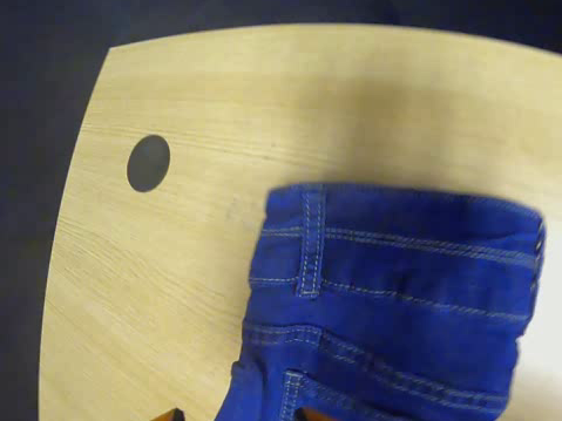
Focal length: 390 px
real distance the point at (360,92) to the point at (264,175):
9cm
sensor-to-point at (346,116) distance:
23cm
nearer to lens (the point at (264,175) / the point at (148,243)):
the point at (264,175)
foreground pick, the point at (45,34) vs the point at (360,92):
the point at (360,92)
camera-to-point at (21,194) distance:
31cm
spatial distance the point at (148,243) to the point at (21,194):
15cm
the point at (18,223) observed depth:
31cm
